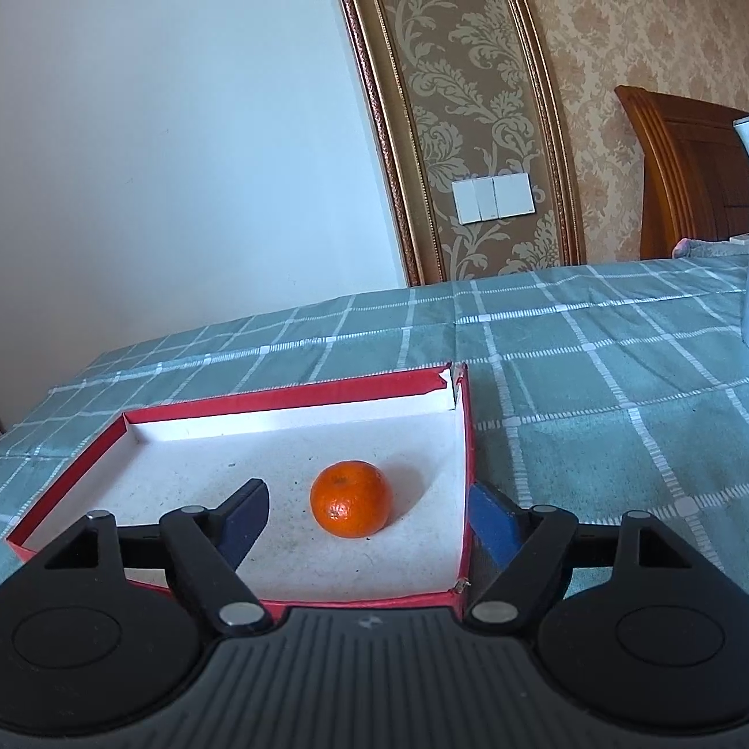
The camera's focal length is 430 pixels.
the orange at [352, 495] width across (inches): 1.7
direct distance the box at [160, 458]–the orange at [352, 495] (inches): 8.6
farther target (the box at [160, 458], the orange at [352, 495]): box
